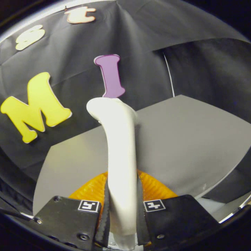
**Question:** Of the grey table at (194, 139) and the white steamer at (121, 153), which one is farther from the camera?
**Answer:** grey table

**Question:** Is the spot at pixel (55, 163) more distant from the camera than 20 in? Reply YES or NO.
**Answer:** NO

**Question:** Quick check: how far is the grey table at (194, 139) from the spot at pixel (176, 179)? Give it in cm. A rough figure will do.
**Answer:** 10

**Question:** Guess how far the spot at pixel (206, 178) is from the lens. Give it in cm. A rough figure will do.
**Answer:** 10

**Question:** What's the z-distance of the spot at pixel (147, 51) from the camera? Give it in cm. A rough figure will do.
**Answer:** 46

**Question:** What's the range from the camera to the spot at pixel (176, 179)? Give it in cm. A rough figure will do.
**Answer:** 13

